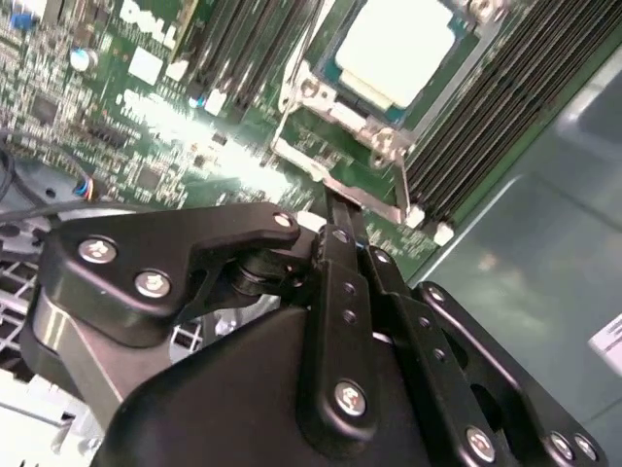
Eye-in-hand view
Is the spot at pixel (224,265) set back farther from the camera than the socket @ (305,92)? (Y/N)
N
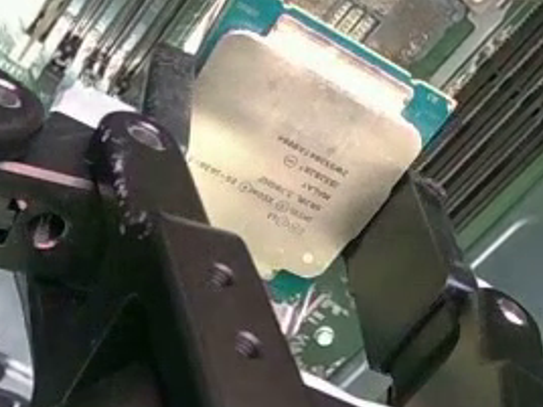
Is the spot at pixel (424,254) set back farther from the camera than the spot at pixel (94,65)? (Y/N)
N
